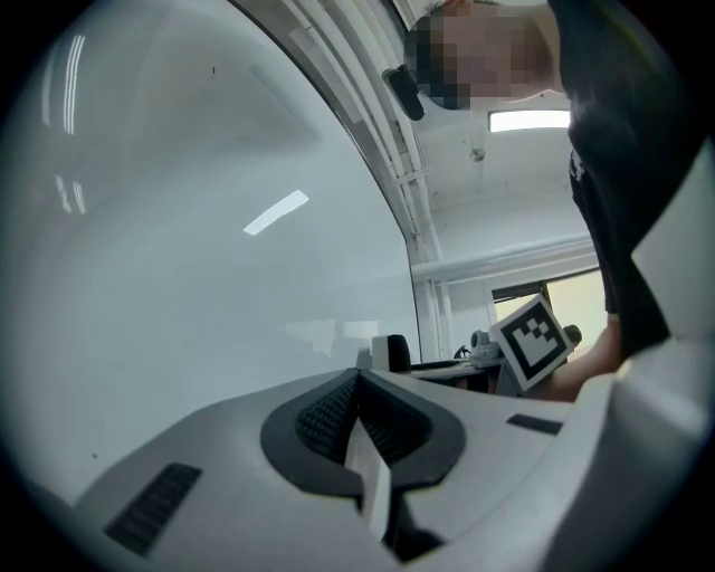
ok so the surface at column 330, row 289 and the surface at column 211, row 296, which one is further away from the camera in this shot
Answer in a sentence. Ranking the surface at column 330, row 289 and the surface at column 211, row 296 by depth, the farther comes out as the surface at column 330, row 289.
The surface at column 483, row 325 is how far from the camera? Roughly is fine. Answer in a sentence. The distance from the camera to the surface at column 483, row 325 is 6 ft.
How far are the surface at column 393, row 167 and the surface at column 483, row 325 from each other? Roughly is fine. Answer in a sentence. The vector from the surface at column 393, row 167 to the surface at column 483, row 325 has a length of 7 ft.
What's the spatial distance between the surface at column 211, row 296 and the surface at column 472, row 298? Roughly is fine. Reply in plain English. Straight-line distance, the surface at column 211, row 296 to the surface at column 472, row 298: 8 ft.
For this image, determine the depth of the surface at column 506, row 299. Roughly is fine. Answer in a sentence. The z-distance from the camera to the surface at column 506, row 299 is 6 ft.
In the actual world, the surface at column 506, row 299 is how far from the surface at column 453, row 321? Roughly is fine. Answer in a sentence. Measured in 3D, the distance from the surface at column 506, row 299 to the surface at column 453, row 321 is 3 ft.
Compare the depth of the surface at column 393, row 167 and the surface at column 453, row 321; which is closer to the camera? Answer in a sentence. Of the surface at column 393, row 167 and the surface at column 453, row 321, nearest the camera position is the surface at column 393, row 167.
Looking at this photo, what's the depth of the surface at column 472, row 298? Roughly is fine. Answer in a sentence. The estimated depth of the surface at column 472, row 298 from the camera is 7 ft.
